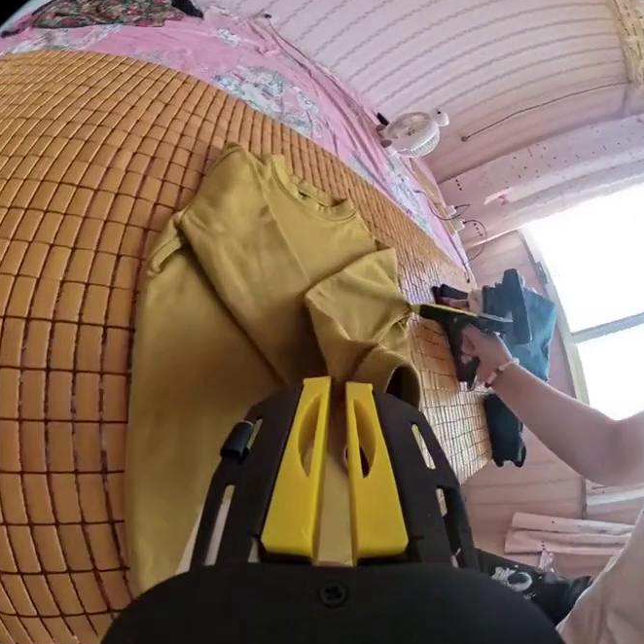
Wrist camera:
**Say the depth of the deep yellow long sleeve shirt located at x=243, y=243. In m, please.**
0.343 m

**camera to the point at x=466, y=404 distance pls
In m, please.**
0.705 m

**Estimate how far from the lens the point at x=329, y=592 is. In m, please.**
0.039 m

